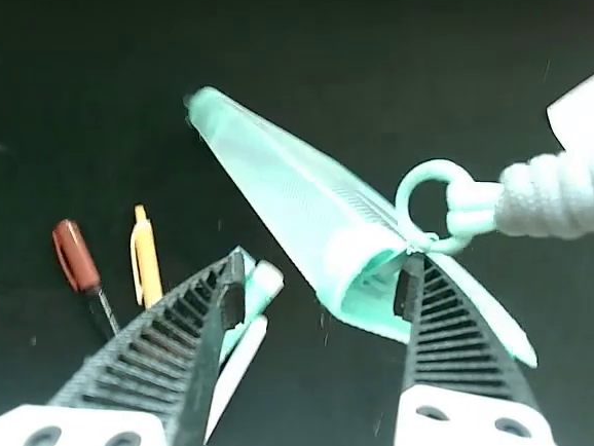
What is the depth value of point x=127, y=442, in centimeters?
7.0 cm

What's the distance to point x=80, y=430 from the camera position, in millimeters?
67 mm

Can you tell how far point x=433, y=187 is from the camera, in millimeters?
339 mm

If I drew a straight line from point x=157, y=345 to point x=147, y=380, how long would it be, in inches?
0.4 in

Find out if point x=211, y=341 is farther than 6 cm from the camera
Yep

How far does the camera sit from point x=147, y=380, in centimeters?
8.1 cm

